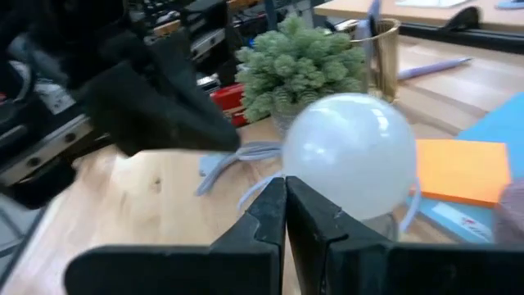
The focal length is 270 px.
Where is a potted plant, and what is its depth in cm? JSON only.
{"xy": [303, 61], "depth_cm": 27.1}
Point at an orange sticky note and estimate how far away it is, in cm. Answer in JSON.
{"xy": [463, 166], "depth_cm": 23.2}
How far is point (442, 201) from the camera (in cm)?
21.8
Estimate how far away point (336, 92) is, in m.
0.28
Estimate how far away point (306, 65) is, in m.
0.27
